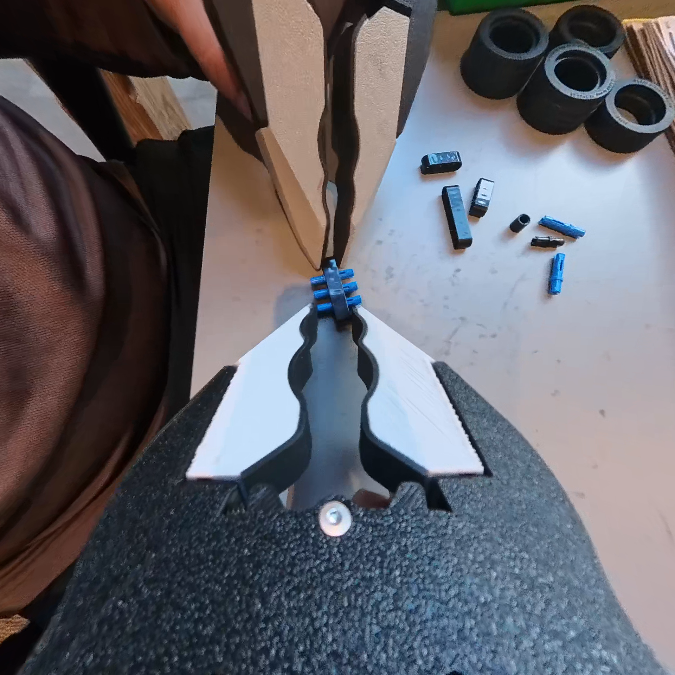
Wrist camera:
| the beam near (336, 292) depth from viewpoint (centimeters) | 14.6 |
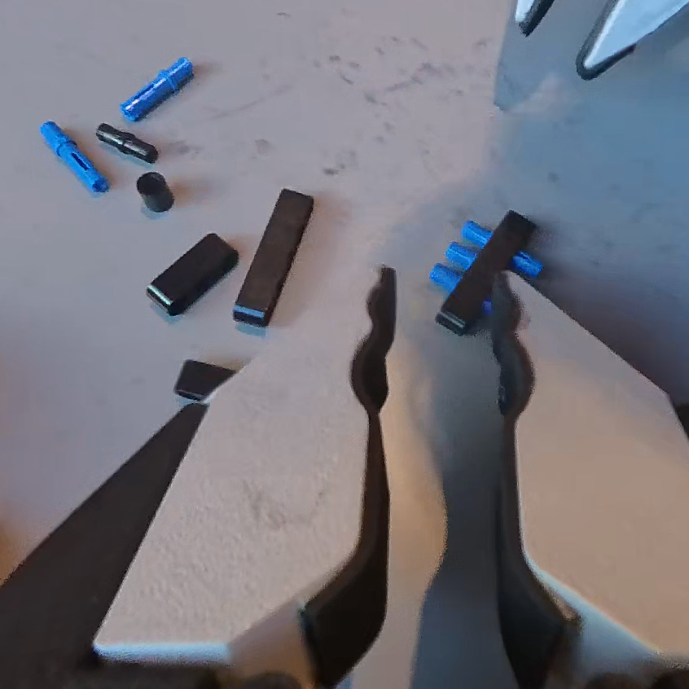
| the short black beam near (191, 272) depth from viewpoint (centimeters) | 17.1 |
